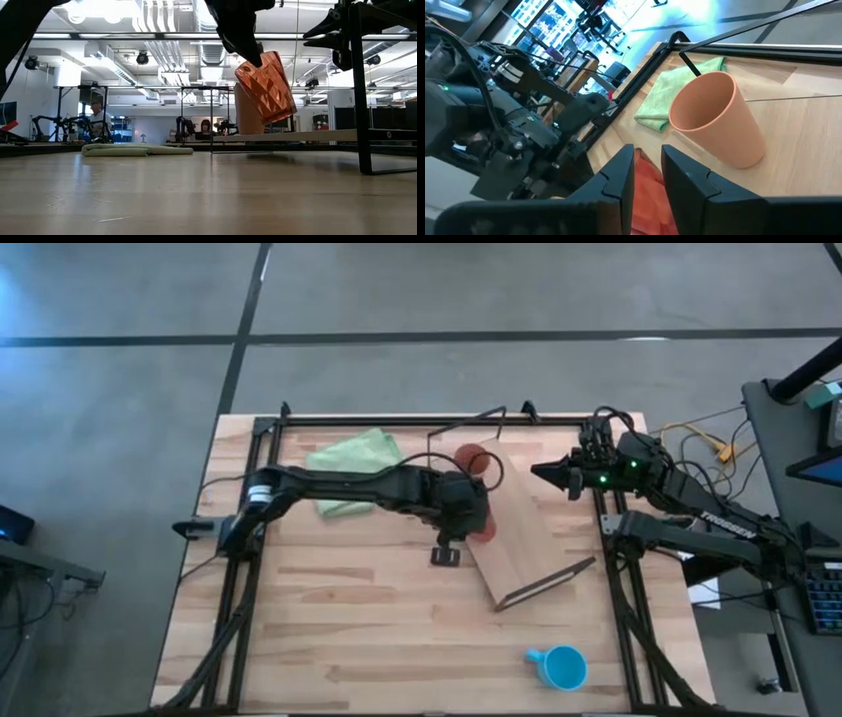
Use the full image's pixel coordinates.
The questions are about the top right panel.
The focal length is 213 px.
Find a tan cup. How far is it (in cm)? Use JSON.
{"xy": [718, 120], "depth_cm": 21.0}
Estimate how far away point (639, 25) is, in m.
4.782
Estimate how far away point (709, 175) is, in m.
0.073
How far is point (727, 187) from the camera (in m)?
0.065
